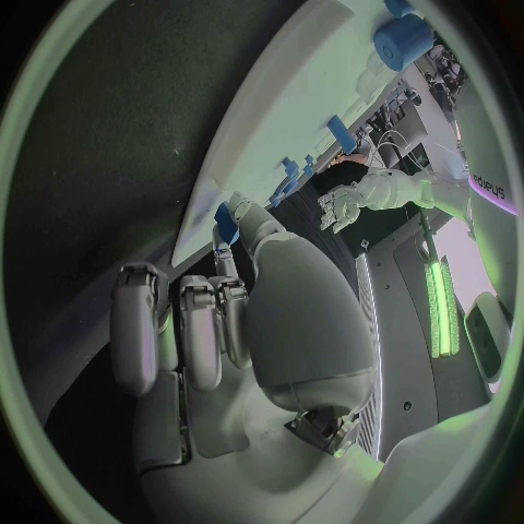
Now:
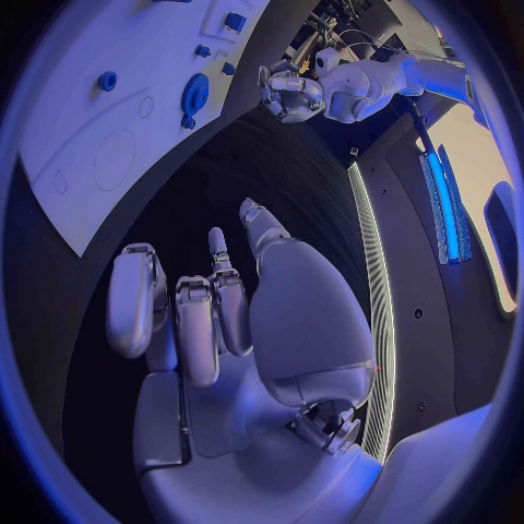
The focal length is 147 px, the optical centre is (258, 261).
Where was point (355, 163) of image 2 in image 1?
[363, 254]
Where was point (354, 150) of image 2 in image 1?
[364, 242]
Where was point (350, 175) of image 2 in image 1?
[358, 264]
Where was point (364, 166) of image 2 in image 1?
[371, 259]
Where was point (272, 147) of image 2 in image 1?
[297, 225]
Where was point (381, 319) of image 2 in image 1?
[369, 407]
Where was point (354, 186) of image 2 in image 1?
[359, 274]
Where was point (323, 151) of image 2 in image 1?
[338, 238]
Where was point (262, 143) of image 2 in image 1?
[290, 218]
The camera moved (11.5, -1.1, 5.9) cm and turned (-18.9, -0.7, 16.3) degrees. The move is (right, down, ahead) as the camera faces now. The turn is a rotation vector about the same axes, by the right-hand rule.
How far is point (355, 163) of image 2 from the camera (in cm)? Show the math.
In image 1: (363, 254)
Lens distortion: too large to triangulate
Depth by eye ≈ 221.0 cm
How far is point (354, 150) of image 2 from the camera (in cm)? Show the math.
In image 1: (364, 242)
Lens distortion: too large to triangulate
Depth by eye ≈ 209.6 cm
